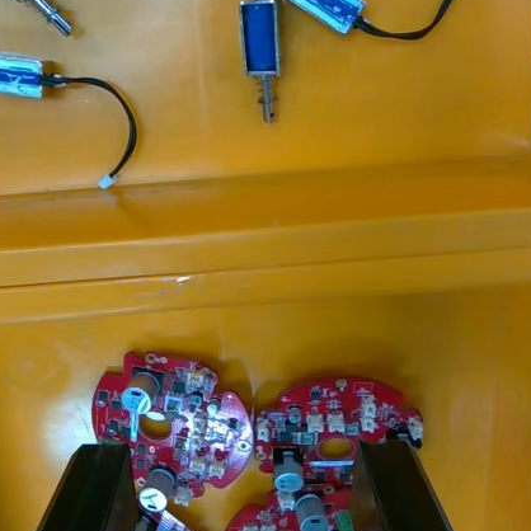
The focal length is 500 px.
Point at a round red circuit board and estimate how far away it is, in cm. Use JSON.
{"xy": [310, 419], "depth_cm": 26.4}
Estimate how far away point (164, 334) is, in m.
0.265
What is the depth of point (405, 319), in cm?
25.9
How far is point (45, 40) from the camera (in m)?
0.220
